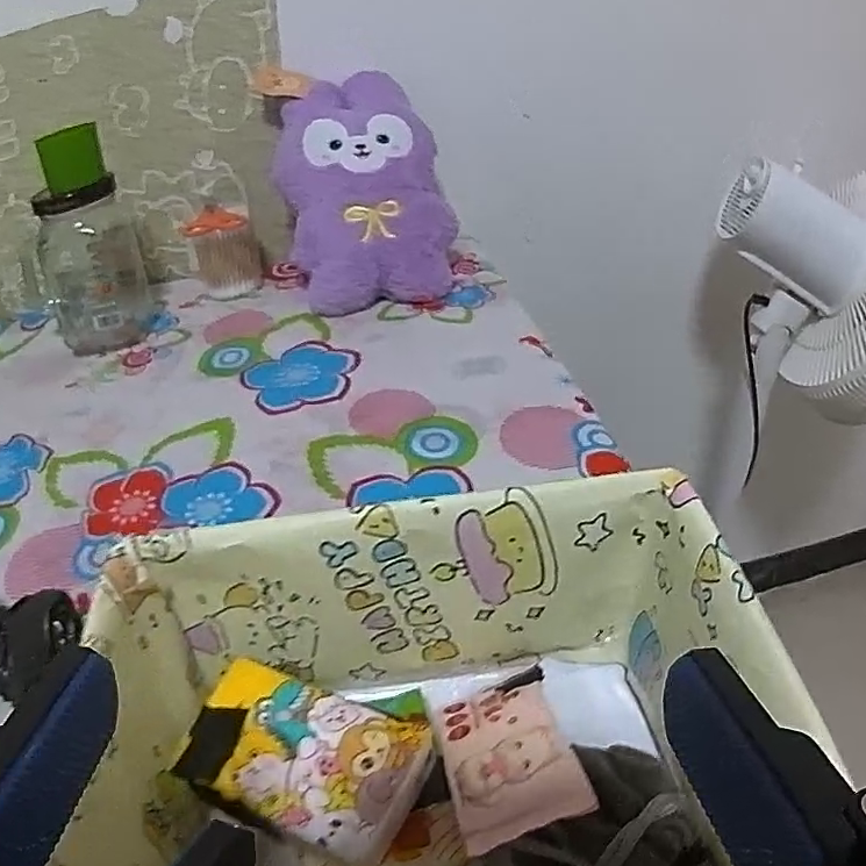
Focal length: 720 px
Q1. Which object, the yellow cartoon-print fabric box or the yellow cartoon pouch, has more distance to the camera?
A) the yellow cartoon-print fabric box
B) the yellow cartoon pouch
A1. A

Q2. How far off is the pink tissue pack from whoever took this picture?
A) 8.3 inches
B) 3.8 inches
C) 18.2 inches
D) 1.7 inches
A2. A

Q3. Is the purple plush bunny more than 3 inches wide, edge to edge?
A) No
B) Yes
A3. B

